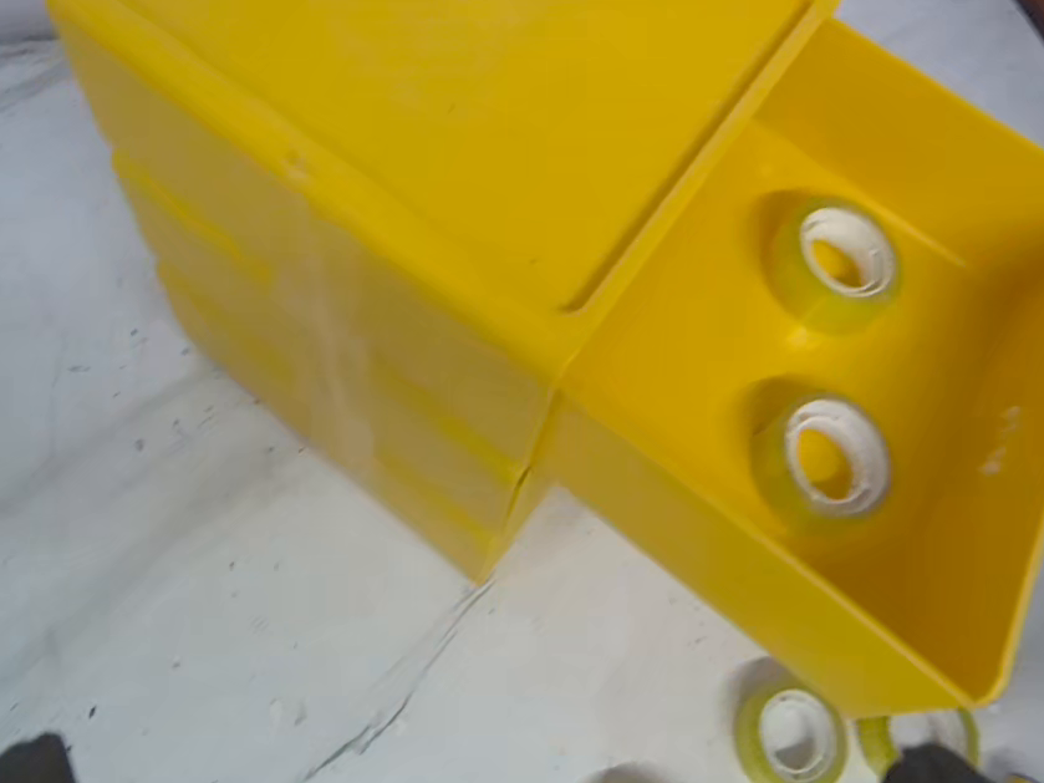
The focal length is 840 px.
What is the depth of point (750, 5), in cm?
29.5
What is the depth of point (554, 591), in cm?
41.3
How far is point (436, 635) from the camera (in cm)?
39.8
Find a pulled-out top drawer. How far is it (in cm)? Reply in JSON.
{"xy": [992, 359], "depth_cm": 31.6}
